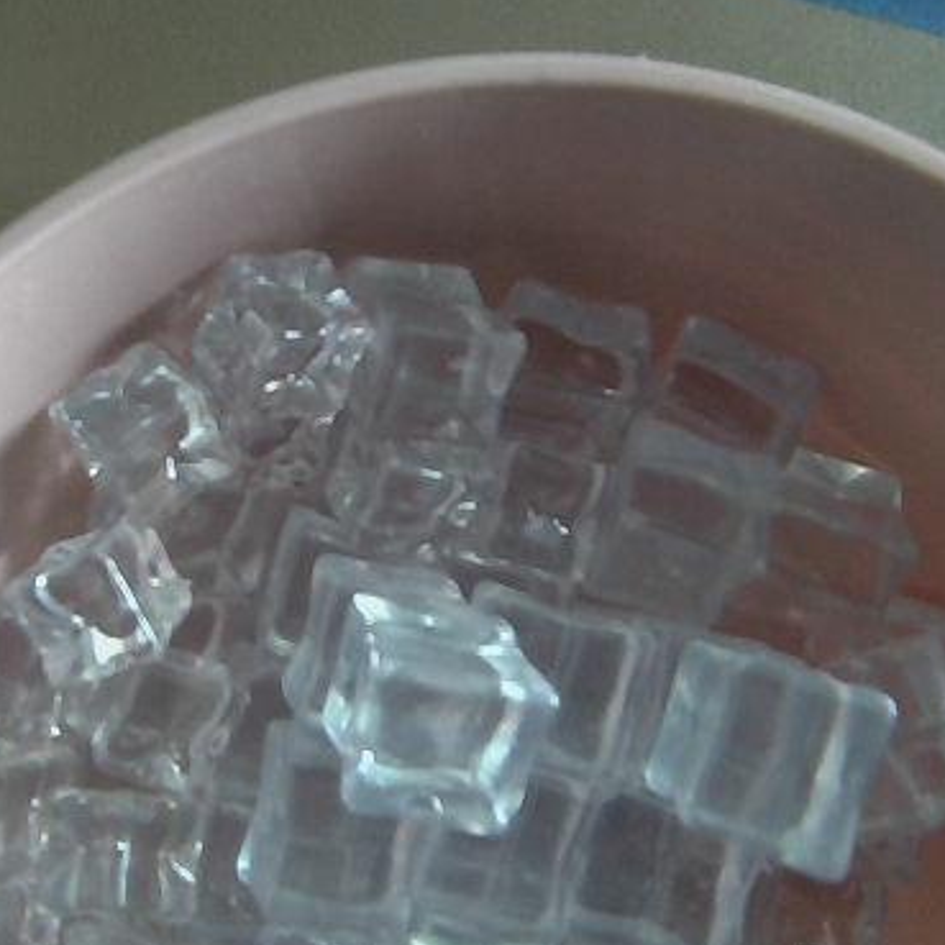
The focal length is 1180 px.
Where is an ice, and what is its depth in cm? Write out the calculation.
Pixel: (767, 751)
Opposite edges: (739, 840), (798, 660)
Size in the image = √((798 - 739)² + (840 - 660)²) = 189 px
Real size ≈ 2.4 cm
Distance = focal length × real size / size in the image = 1180 × 2.4 / 189 = 15.0 cm
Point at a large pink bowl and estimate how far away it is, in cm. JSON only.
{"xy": [669, 188], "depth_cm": 15.6}
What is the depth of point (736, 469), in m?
0.179
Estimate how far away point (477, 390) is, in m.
0.179
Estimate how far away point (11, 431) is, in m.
0.171
